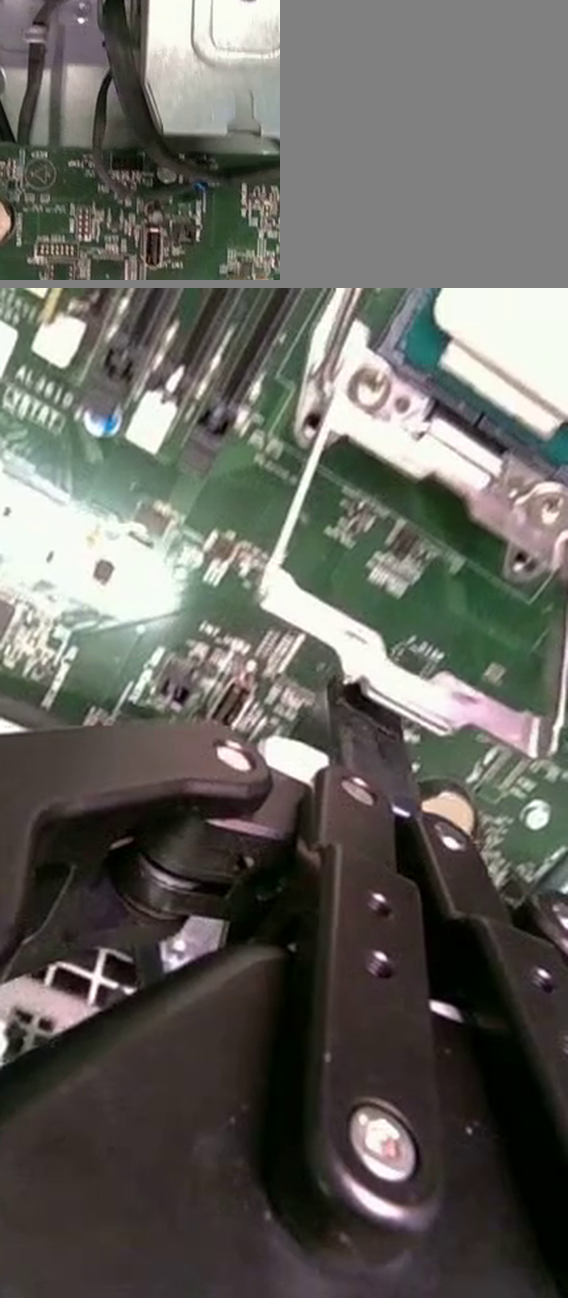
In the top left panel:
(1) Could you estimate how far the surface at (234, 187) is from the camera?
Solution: 21.3 centimeters
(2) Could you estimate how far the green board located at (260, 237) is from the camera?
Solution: 21.4 centimeters
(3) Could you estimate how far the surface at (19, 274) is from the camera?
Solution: 20.7 centimeters
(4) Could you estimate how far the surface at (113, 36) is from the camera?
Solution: 13.6 centimeters
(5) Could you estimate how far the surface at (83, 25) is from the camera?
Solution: 21.8 centimeters
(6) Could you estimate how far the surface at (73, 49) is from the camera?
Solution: 21.9 centimeters
